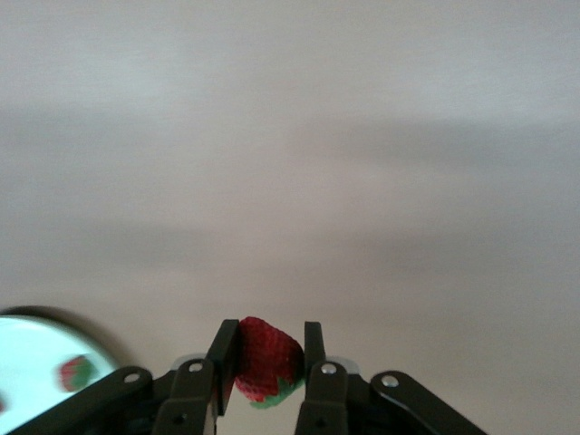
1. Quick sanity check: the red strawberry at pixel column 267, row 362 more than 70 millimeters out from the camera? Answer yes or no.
yes
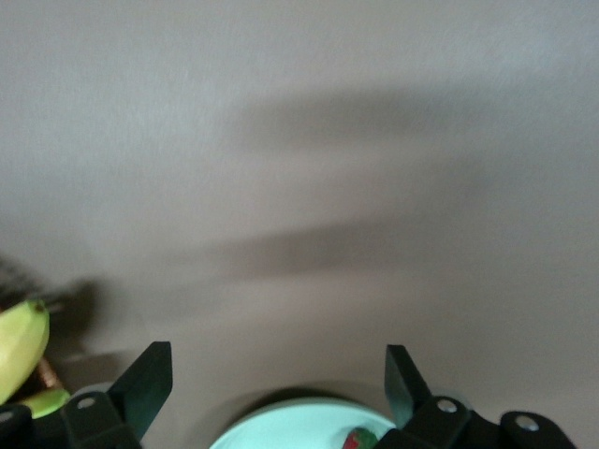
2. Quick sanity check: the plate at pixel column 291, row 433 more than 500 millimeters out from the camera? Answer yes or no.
no
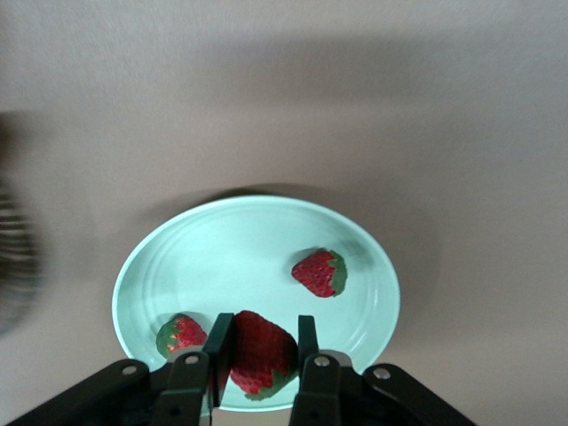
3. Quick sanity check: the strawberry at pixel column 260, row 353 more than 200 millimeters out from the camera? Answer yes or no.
no
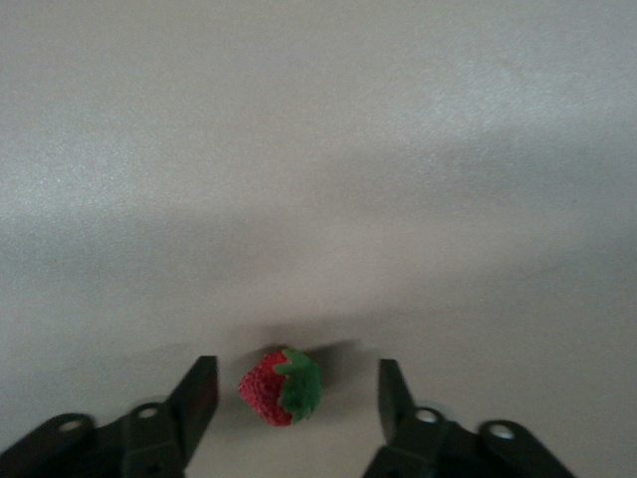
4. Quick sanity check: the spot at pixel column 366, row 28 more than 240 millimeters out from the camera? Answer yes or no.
no
